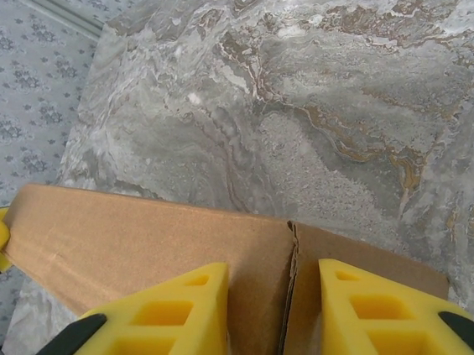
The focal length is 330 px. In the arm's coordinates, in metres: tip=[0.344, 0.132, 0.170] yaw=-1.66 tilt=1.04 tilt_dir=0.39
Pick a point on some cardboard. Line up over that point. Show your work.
Cardboard: at (96, 247)
Where the gripper would land: (271, 278)
Error right in the picture ≈ -0.101 m
Error up in the picture ≈ 0.018 m
Picture right, in the arm's axes = (cos(yaw), sin(yaw)) = (cos(-1.66), sin(-1.66)) = (-0.089, -0.996)
Picture up, in the arm's axes = (-sin(yaw), cos(yaw)) = (0.996, -0.089)
Move = error right · picture right + error up · picture up = -0.101 · (-0.089, -0.996) + 0.018 · (0.996, -0.089) = (0.027, 0.099) m
New position = tip + move = (0.344, 0.132) + (0.027, 0.099) = (0.371, 0.231) m
Length of the move = √(0.027² + 0.099²) = 0.103 m
Lined up before the move (within 0.02 m)? 0.103 ≥ 0.02, so no
